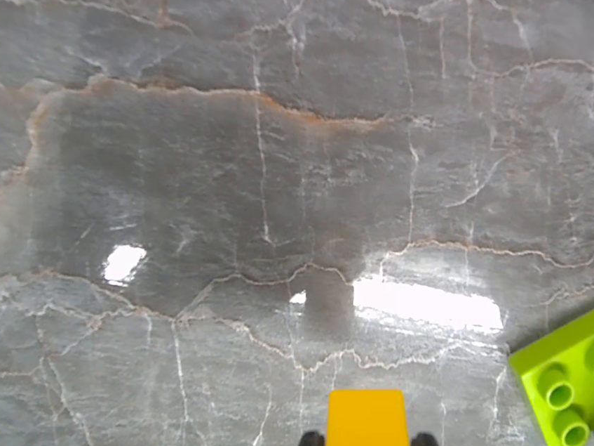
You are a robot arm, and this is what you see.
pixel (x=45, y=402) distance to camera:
0.139m
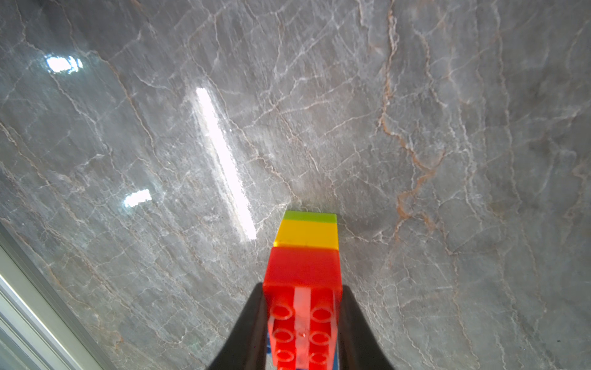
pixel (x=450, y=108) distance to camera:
0.096m
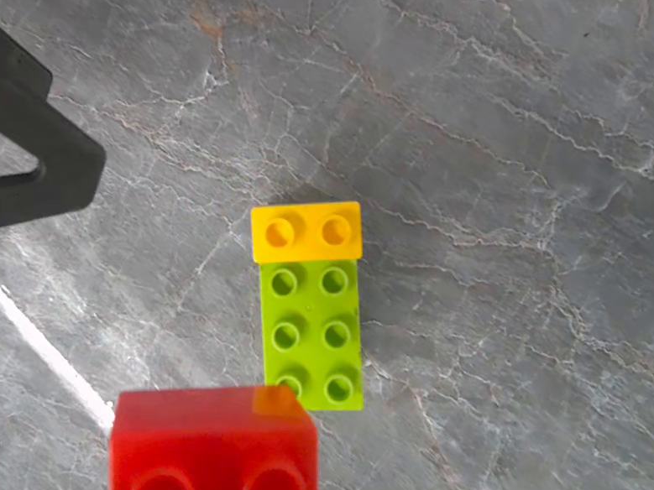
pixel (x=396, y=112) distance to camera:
0.234m
